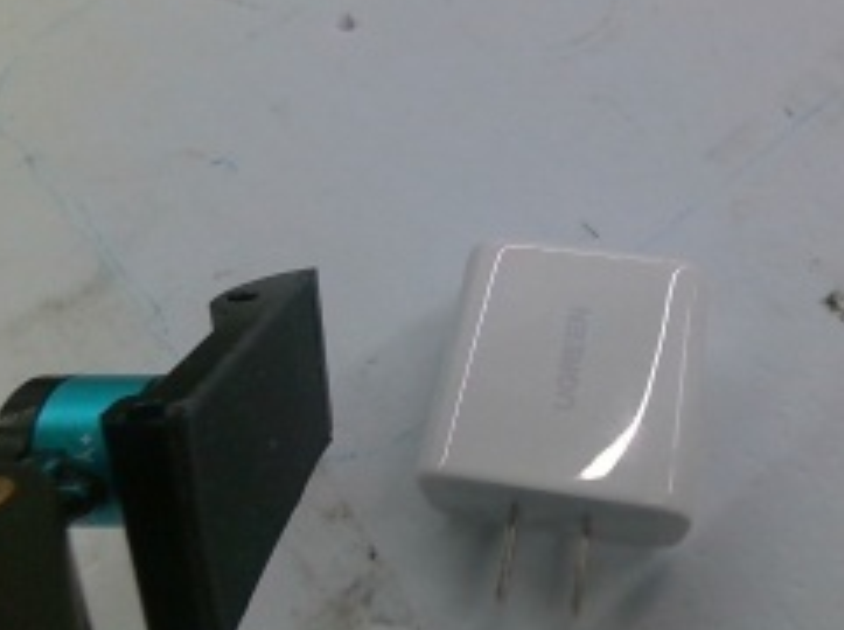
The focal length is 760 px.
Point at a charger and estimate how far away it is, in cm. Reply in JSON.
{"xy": [562, 421], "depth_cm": 12.4}
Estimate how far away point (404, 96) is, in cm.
20.0
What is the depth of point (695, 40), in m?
0.208
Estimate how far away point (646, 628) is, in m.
0.134
